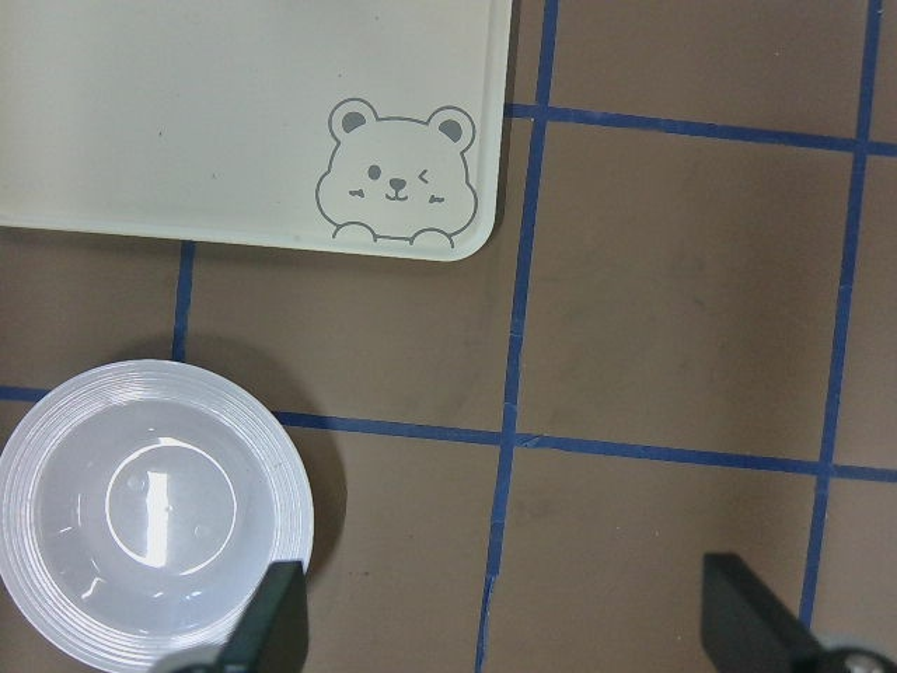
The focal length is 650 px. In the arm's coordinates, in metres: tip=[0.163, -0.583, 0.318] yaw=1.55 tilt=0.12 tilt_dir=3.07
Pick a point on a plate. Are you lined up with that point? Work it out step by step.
Plate: pixel (154, 484)
Going straight down, the gripper lands at: (467, 425)
Error right in the picture ~ -0.228 m
Error up in the picture ~ -0.039 m
Picture right, in the arm's axes = (cos(yaw), sin(yaw)) = (cos(1.55), sin(1.55)) = (0.021, 1.000)
Picture up, in the arm's axes = (-sin(yaw), cos(yaw)) = (-1.000, 0.021)
Move = error right * picture right + error up * picture up = -0.228 * (0.021, 1.000) + (-0.039) * (-1.000, 0.021) = (0.034, -0.229) m
Goal = tip + move = (0.163, -0.583) + (0.034, -0.229) = (0.197, -0.812) m
Distance to move = sqrt(0.034**2 + (-0.229)**2) = 0.232 m
Lined up (within 0.02 m)? 0.232 >= 0.02, so no
